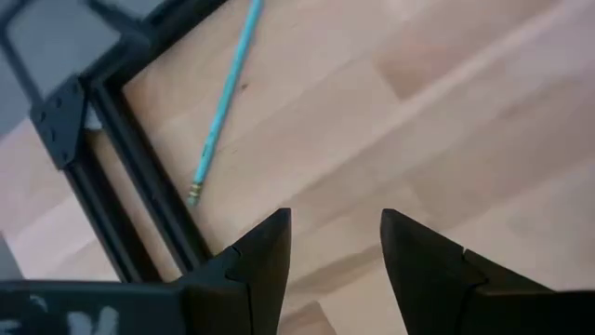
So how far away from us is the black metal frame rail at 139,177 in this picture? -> around 24.6cm
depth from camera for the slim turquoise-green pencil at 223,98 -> around 24.4cm
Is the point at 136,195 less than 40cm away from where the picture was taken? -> yes
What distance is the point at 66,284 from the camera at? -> around 3.6cm
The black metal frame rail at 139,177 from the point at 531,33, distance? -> around 30.6cm
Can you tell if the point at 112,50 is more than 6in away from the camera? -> yes
